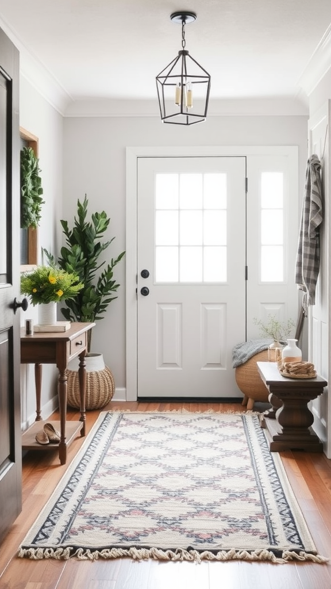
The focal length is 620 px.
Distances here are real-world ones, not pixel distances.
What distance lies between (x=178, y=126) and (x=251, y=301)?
64.1 inches

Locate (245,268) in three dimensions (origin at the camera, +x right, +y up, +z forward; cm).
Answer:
(69, 22, 534)

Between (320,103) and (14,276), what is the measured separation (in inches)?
97.7

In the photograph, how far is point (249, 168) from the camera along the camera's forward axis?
5.31 metres

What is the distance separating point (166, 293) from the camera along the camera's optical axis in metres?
5.38

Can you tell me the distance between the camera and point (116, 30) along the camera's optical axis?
3.60 meters

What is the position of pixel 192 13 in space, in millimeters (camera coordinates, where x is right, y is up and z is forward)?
(145, 1496, 3309)

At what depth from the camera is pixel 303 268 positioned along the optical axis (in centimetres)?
406

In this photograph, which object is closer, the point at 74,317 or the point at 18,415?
the point at 18,415

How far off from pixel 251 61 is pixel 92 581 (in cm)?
337

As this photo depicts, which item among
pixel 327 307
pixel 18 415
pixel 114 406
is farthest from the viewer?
pixel 114 406

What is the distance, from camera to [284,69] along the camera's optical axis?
4.39 metres

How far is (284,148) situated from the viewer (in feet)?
17.4

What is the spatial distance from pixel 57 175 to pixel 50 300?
68.9 inches

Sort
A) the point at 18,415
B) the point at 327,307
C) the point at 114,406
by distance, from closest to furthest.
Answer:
1. the point at 18,415
2. the point at 327,307
3. the point at 114,406

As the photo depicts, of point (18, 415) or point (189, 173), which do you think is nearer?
point (18, 415)

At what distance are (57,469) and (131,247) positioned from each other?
7.55 ft

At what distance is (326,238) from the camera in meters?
3.87

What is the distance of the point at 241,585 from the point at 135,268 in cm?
341

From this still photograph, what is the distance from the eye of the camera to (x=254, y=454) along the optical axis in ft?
12.7

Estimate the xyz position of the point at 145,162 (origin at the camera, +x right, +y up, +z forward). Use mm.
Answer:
(-171, 1136, 5348)

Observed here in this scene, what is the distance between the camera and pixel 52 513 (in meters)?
2.91

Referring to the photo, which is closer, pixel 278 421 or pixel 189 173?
pixel 278 421
